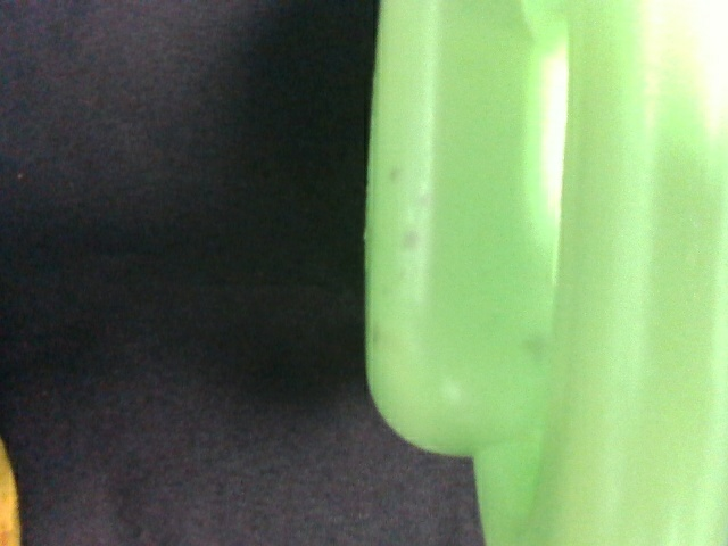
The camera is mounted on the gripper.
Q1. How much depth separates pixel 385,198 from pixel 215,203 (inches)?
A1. Around 3.0 inches

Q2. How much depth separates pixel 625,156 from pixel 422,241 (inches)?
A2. Around 1.3 inches

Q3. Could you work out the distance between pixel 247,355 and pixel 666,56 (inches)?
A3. Around 5.5 inches

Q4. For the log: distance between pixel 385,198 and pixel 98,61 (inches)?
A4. Around 4.6 inches

